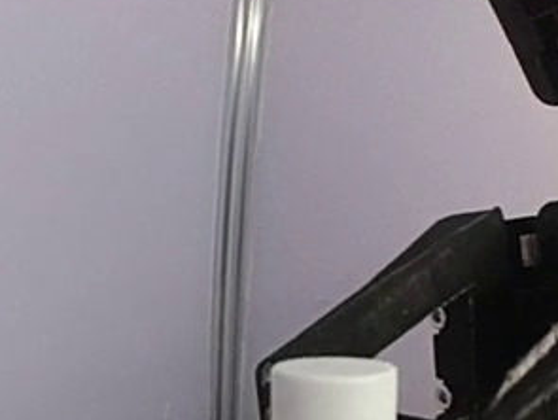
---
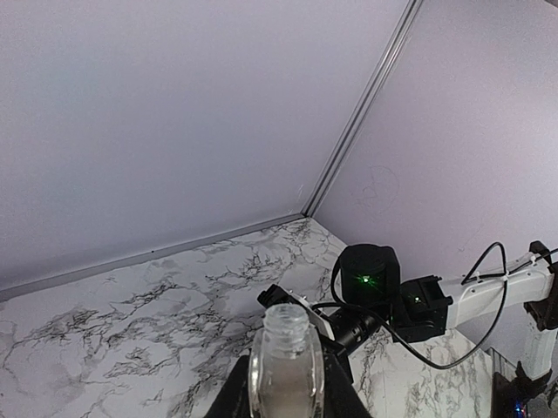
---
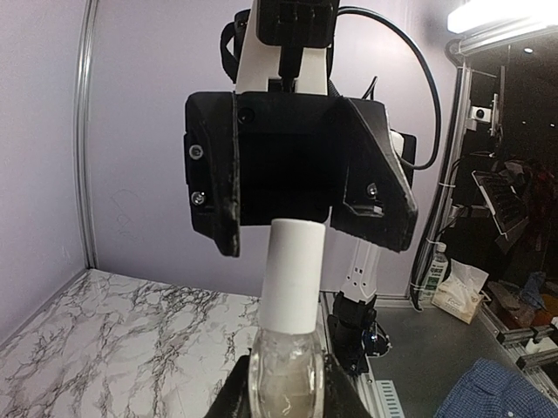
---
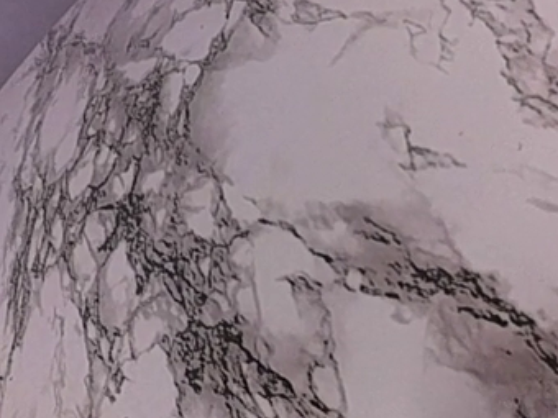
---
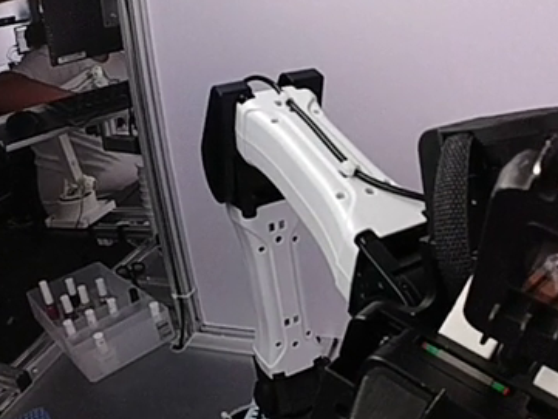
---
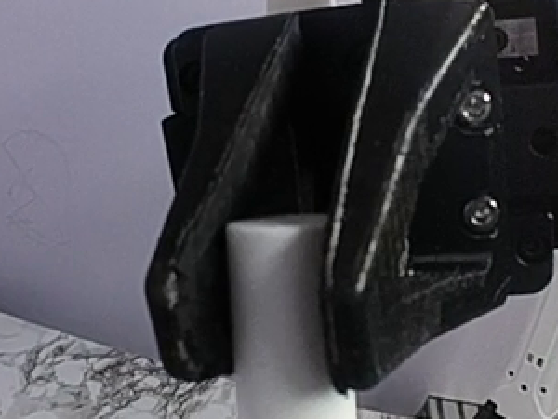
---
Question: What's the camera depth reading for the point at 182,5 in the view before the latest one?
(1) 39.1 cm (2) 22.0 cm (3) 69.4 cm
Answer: (3)

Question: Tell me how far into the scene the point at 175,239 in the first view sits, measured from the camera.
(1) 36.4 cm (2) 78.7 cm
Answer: (2)

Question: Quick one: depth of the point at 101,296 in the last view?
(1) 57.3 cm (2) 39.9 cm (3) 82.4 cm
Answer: (3)

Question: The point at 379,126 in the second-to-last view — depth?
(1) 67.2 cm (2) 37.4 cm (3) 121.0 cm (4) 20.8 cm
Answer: (1)

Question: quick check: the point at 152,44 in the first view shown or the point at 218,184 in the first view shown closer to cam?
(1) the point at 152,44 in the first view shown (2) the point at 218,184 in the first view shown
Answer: (1)

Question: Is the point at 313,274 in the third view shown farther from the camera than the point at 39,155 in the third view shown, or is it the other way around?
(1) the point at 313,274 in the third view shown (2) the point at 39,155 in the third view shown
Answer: (2)

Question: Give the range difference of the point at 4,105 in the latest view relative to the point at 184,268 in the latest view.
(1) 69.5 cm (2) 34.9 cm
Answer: (1)

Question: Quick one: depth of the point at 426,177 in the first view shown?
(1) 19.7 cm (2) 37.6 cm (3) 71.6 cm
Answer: (3)

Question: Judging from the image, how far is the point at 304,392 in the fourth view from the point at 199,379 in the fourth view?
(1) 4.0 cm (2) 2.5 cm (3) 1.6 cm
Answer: (1)

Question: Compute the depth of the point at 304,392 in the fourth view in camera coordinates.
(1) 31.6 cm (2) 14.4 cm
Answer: (2)

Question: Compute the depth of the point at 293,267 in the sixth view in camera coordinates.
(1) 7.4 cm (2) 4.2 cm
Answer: (1)

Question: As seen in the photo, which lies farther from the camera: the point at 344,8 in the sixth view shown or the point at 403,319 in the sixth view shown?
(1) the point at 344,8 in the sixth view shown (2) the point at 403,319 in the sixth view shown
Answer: (1)

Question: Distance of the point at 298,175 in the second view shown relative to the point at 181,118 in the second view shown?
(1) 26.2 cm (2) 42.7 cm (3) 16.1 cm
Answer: (2)

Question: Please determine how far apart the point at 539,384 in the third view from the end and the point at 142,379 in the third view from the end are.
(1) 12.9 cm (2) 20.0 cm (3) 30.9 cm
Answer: (1)

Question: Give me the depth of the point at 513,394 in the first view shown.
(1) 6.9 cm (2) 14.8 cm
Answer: (1)

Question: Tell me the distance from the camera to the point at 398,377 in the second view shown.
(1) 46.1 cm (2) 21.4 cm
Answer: (1)

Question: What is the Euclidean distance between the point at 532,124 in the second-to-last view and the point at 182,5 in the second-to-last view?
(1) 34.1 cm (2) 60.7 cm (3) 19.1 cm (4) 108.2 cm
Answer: (2)

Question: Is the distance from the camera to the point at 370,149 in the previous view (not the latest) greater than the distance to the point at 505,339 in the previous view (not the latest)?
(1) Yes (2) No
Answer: (1)

